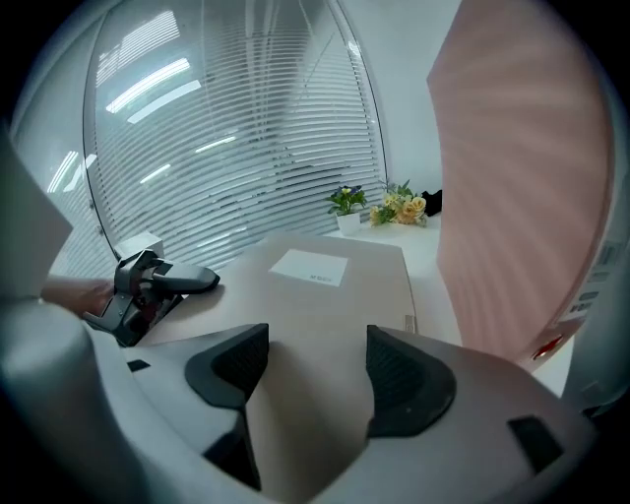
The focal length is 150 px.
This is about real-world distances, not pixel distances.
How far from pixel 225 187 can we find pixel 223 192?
1.6 cm

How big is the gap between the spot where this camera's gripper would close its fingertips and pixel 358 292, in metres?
0.048

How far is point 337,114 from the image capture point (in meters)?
0.404

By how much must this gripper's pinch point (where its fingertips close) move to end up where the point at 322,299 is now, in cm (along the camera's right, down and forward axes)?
(1.2, -1.5, 0.8)

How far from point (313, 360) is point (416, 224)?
0.481 m

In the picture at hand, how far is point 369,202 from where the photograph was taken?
54.8 centimetres

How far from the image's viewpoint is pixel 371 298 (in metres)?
0.115

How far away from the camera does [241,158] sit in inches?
14.82

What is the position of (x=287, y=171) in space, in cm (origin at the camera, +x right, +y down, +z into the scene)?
(-8.8, -25.3, 43.2)

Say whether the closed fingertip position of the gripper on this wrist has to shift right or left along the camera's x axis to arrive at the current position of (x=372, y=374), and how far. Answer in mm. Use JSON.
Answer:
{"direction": "right", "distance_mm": 40}

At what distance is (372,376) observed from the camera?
69 mm

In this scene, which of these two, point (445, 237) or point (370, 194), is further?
point (370, 194)

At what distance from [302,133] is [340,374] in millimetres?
560

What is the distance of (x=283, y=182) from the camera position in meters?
0.439

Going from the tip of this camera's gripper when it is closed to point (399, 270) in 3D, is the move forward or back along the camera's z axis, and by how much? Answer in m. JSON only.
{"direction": "forward", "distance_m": 0.030}

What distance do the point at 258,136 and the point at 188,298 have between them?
0.464 m

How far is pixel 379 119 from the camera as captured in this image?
403mm

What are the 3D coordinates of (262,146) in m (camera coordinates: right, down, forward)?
(-0.161, -0.319, 0.381)

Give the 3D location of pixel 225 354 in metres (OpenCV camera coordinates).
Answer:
(-0.037, 0.042, 0.048)

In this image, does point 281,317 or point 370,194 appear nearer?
point 281,317

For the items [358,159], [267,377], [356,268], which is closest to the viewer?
[267,377]

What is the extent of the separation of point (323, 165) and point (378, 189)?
24.2 cm

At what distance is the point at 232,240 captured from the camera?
0.451 metres

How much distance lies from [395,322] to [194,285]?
0.635 feet

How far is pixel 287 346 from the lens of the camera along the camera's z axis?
0.090 meters

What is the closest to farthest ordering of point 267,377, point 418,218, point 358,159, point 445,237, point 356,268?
1. point 267,377
2. point 356,268
3. point 445,237
4. point 418,218
5. point 358,159

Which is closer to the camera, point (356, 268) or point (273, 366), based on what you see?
point (273, 366)
